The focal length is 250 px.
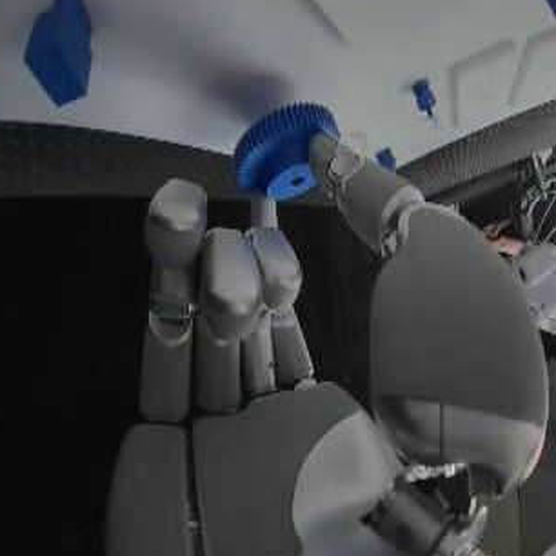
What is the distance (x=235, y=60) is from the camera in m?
0.097

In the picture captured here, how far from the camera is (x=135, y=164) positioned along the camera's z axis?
15.6cm

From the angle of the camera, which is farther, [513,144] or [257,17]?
[513,144]

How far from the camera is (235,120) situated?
14.2 centimetres

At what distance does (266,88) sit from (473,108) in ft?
0.618

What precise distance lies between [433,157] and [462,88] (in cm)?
20.4

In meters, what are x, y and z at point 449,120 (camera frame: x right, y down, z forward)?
(0.174, -0.128, 0.188)

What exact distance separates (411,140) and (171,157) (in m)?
0.240

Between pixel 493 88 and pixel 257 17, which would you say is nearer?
pixel 257 17

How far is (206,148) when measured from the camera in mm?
162

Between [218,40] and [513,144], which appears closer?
[218,40]

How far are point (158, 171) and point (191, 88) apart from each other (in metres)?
0.088

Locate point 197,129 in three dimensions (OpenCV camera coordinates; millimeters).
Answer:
(-53, -73, 141)

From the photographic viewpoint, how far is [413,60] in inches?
4.28

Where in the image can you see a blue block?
(60, 44)

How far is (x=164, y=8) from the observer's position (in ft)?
0.205

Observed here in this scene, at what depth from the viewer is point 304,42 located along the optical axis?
0.094 metres

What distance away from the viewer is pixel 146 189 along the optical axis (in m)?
0.196
